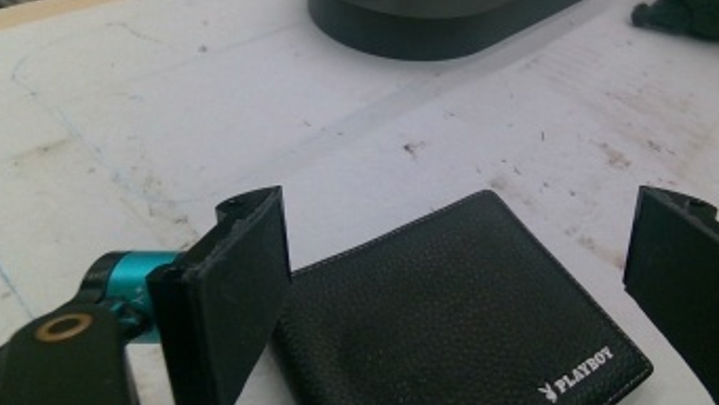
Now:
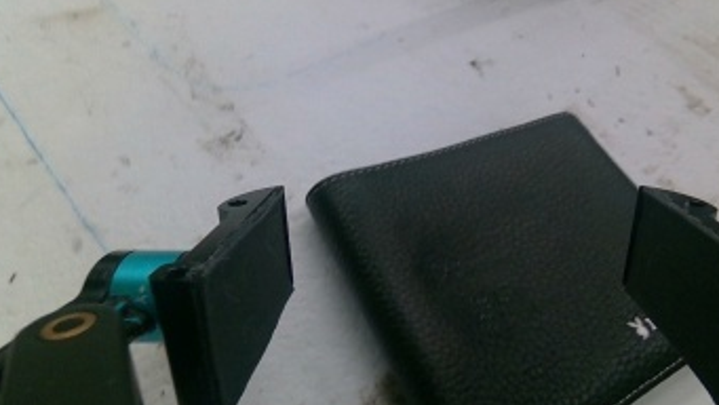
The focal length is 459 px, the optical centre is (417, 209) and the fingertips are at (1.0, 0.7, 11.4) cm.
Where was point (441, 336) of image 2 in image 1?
out of view
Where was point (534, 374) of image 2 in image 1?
out of view
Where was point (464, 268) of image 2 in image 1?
[386, 356]
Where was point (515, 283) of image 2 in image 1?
[433, 364]
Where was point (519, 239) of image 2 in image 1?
[438, 320]
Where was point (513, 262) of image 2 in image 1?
[432, 344]
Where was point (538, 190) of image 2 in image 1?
[457, 271]
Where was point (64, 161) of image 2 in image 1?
[34, 290]
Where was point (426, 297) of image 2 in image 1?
[350, 387]
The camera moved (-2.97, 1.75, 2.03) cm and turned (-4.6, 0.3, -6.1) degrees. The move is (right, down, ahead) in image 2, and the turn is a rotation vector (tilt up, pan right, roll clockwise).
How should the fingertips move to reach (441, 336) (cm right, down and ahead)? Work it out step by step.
Match in image 1: out of view, so can't triangulate
Depth ~ 12.3 cm
Right of the camera = (x - centre x) * depth / focal length = (441 - 417) * 12.3 / 459 = 0.6 cm
Down from the camera = (y - centre y) * depth / focal length = (336 - 209) * 12.3 / 459 = 3.4 cm
From the fingertips = (right, down, depth) - fingertips = (0.6, 3.4, 12.3) - (1.0, 0.7, 11.4) = (-0.4, 2.7, 0.9) cm
Would closing now pinch that exact spot? no
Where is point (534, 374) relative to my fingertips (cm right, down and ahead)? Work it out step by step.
Match in image 1: out of view, so can't triangulate
Depth ~ 12.2 cm
Right of the camera = (x - centre x) * depth / focal length = (534 - 417) * 12.2 / 459 = 3.1 cm
Down from the camera = (y - centre y) * depth / focal length = (374 - 209) * 12.2 / 459 = 4.4 cm
From the fingertips = (right, down, depth) - fingertips = (3.1, 4.4, 12.2) - (1.0, 0.7, 11.4) = (2.1, 3.7, 0.8) cm
Would closing now pinch that exact spot? no
